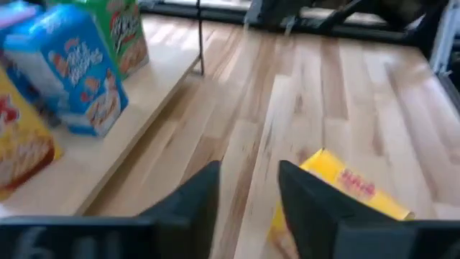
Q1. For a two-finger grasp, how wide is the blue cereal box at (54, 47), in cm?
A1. 8.7 centimetres

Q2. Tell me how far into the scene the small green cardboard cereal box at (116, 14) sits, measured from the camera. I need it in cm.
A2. 31.4 centimetres

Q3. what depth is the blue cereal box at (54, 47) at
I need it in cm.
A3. 21.2 centimetres

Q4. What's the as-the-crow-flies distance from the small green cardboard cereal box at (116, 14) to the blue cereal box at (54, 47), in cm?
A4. 13.1 centimetres

